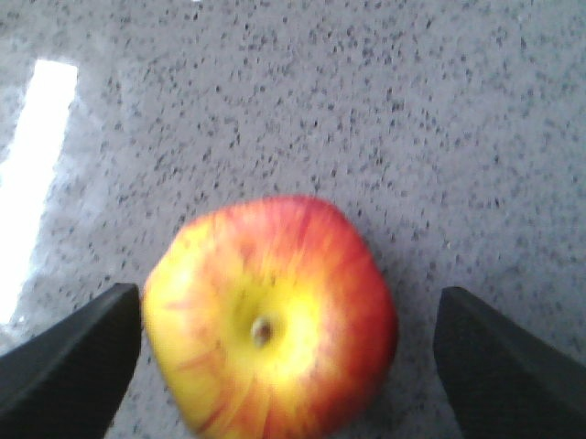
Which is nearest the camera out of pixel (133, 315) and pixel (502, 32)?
pixel (133, 315)
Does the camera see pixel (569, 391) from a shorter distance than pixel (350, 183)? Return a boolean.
True
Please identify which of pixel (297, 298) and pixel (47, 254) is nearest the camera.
pixel (297, 298)
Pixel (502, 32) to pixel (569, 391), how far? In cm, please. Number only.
18.2
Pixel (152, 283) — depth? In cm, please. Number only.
12.6
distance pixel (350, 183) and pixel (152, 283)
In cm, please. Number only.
9.7
